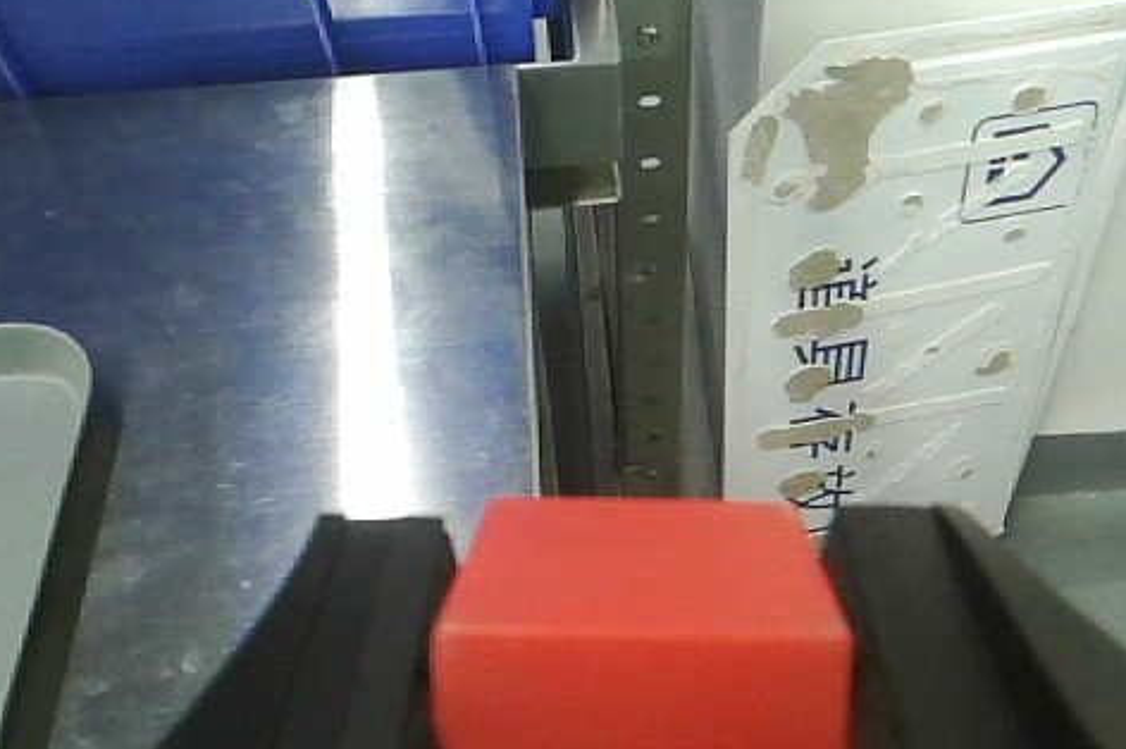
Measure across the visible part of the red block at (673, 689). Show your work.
Actual size ≈ 3.2 cm
Opposite edges: (432, 689), (852, 689)
Size in pixels = 852 - 432 = 420 px
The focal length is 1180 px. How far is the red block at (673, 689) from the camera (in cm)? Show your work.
Distance = focal length · actual size / size in pixels = 1180 · 3.2 / 420 = 9.0 cm
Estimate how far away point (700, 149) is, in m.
0.904
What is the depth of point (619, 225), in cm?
77.7
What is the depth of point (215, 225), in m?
0.444
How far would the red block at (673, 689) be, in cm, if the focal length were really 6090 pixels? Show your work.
Distance = focal length · actual size / size in pixels = 6090 · 3.2 / 420 = 46.4 cm
